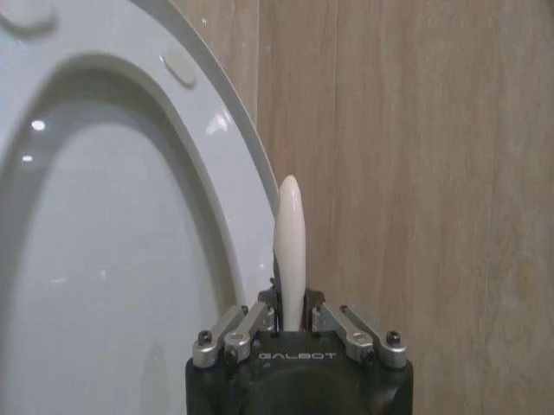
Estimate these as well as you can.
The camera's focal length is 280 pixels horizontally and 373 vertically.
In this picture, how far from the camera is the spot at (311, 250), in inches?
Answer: 24.4in
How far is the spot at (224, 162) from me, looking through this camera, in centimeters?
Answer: 28.6cm
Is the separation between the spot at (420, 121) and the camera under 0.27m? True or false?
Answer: false
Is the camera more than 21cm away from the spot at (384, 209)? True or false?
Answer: true
